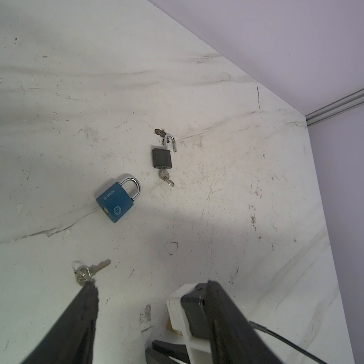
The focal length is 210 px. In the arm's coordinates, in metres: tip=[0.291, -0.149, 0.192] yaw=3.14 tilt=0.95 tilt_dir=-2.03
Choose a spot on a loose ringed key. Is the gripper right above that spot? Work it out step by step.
Loose ringed key: pixel (87, 272)
Where the gripper would land: (68, 274)
Error right in the image ≈ 0.021 m
Error up in the image ≈ 0.001 m
Image right, in the arm's axes = (cos(yaw), sin(yaw)) = (cos(3.14), sin(3.14)) = (-1.000, 0.002)
Image up, in the arm's axes = (-sin(yaw), cos(yaw)) = (-0.002, -1.000)
Move = error right * image right + error up * image up = 0.021 * (-1.000, 0.002) + 0.001 * (-0.002, -1.000) = (-0.021, -0.001) m
Goal = tip + move = (0.291, -0.149) + (-0.021, -0.001) = (0.270, -0.150) m
Length of the move = sqrt((-0.021)^2 + (-0.001)^2) = 0.021 m
Lined up (within 0.02 m)? 0.021 >= 0.02, so no
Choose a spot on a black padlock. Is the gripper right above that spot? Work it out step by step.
Black padlock: pixel (161, 156)
Where the gripper would land: (68, 274)
Error right in the image ≈ 0.117 m
Error up in the image ≈ 0.155 m
Image right, in the arm's axes = (cos(yaw), sin(yaw)) = (cos(3.14), sin(3.14)) = (-1.000, 0.002)
Image up, in the arm's axes = (-sin(yaw), cos(yaw)) = (-0.002, -1.000)
Move = error right * image right + error up * image up = 0.117 * (-1.000, 0.002) + 0.155 * (-0.002, -1.000) = (-0.117, -0.155) m
Goal = tip + move = (0.291, -0.149) + (-0.117, -0.155) = (0.174, -0.304) m
Length of the move = sqrt((-0.117)^2 + (-0.155)^2) = 0.194 m
Lined up (within 0.02 m)? 0.194 >= 0.02, so no
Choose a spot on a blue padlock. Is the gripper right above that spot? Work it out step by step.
Blue padlock: pixel (116, 201)
Where the gripper would land: (68, 274)
Error right in the image ≈ 0.045 m
Error up in the image ≈ 0.079 m
Image right, in the arm's axes = (cos(yaw), sin(yaw)) = (cos(3.14), sin(3.14)) = (-1.000, 0.002)
Image up, in the arm's axes = (-sin(yaw), cos(yaw)) = (-0.002, -1.000)
Move = error right * image right + error up * image up = 0.045 * (-1.000, 0.002) + 0.079 * (-0.002, -1.000) = (-0.045, -0.079) m
Goal = tip + move = (0.291, -0.149) + (-0.045, -0.079) = (0.246, -0.228) m
Length of the move = sqrt((-0.045)^2 + (-0.079)^2) = 0.091 m
Lined up (within 0.02 m)? 0.091 >= 0.02, so no
